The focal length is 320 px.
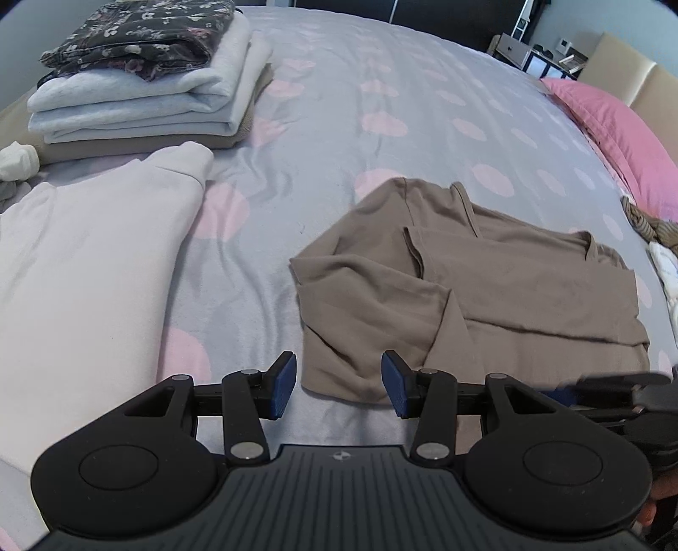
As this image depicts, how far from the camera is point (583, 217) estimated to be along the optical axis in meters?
0.43

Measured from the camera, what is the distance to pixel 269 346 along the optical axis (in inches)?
8.46

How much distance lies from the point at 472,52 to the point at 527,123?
759 millimetres

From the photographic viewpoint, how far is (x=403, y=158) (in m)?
0.37

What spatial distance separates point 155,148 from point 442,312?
1.097ft

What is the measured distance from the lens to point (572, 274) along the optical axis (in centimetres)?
32.0

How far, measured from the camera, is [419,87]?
55.3 centimetres

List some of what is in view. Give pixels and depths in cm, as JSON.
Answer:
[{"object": "white garment", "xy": [85, 254], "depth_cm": 18.6}, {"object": "spotted bedsheet", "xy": [382, 98], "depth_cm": 47.3}, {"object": "brown shirt", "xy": [487, 293], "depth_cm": 26.6}]

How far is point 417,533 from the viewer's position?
0.04 metres

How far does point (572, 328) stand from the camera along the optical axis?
271 mm

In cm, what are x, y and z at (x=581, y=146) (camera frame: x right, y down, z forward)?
(74.0, -41.8, 69.0)

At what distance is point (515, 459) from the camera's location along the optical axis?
5.1 cm

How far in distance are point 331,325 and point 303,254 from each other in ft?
0.22

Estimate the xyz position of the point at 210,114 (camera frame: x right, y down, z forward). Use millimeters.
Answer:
(-130, -168, 264)

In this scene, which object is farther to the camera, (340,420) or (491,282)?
(491,282)

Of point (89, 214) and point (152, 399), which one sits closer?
point (152, 399)

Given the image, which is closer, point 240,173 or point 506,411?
point 506,411

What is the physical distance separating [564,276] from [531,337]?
11.5 cm
